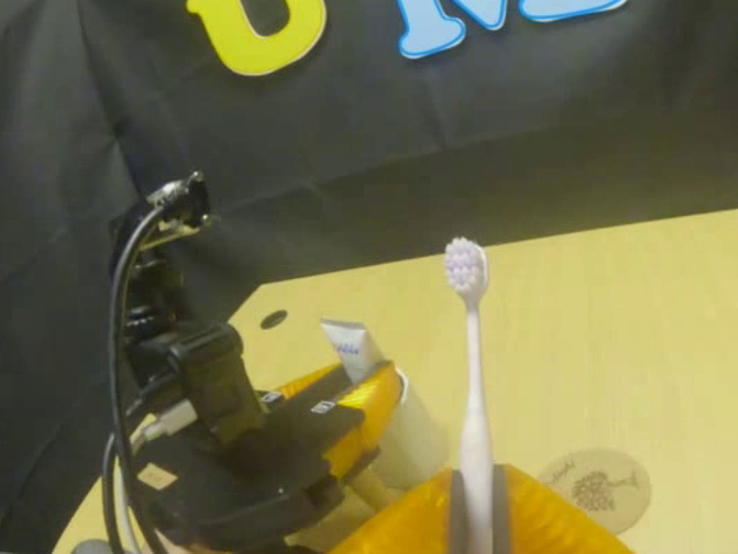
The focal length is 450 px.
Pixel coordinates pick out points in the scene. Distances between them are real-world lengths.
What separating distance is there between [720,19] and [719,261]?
0.377m

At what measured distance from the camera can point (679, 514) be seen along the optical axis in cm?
18.5

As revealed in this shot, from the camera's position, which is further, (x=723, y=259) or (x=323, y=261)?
(x=323, y=261)

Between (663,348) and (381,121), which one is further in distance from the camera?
(381,121)

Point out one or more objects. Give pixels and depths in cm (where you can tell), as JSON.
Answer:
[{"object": "cup", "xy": [417, 443], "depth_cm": 29.3}, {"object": "pale pink toothbrush", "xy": [470, 371]}, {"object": "round coaster", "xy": [598, 484], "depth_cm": 23.5}]

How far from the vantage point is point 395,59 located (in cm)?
63.2

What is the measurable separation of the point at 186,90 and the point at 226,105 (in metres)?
0.125

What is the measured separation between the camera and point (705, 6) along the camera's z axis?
0.336 metres

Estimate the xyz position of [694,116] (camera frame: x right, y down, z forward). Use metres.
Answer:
(0.422, -0.259, 0.438)

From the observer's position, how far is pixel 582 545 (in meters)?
0.079

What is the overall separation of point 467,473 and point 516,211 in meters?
0.613

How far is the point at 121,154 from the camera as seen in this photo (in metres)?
0.971

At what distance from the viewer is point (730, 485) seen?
180 millimetres

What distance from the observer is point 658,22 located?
1.270 feet

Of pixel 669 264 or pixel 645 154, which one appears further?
pixel 645 154

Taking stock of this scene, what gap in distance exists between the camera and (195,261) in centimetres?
109.2

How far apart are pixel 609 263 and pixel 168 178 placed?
0.956m

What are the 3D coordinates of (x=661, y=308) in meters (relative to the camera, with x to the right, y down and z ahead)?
(0.293, 0.036, 0.373)
